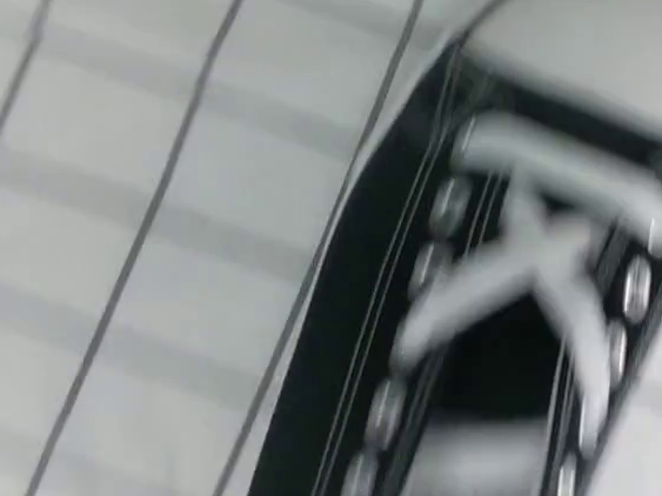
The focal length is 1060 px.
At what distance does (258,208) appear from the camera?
316 millimetres

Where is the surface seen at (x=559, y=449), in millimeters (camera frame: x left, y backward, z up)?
(-48, -224, -43)

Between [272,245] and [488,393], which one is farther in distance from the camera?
[272,245]

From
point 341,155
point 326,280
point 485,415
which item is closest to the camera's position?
point 485,415

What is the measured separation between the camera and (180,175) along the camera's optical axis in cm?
32.0

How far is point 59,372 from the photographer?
325 mm

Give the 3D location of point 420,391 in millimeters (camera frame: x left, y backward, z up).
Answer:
(-20, -237, -32)

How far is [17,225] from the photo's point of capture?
0.327m

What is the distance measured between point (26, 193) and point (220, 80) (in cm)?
6.4

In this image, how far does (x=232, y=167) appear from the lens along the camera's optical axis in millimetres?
318

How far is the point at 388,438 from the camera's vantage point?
0.237m

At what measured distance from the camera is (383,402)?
240 millimetres

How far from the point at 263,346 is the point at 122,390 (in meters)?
0.042

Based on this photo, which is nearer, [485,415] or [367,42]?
[485,415]

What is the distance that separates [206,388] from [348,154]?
3.10 inches

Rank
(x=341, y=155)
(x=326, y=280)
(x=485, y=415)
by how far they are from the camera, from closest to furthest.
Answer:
1. (x=485, y=415)
2. (x=326, y=280)
3. (x=341, y=155)

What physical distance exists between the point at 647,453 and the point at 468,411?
95 millimetres

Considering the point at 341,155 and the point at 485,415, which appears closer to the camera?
the point at 485,415

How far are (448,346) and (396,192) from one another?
0.044 metres

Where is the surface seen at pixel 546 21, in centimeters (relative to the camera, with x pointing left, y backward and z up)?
(-5.2, -25.6, 5.6)

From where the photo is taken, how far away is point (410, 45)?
31.1 centimetres

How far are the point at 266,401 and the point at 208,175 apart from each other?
67 mm

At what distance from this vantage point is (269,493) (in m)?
0.251
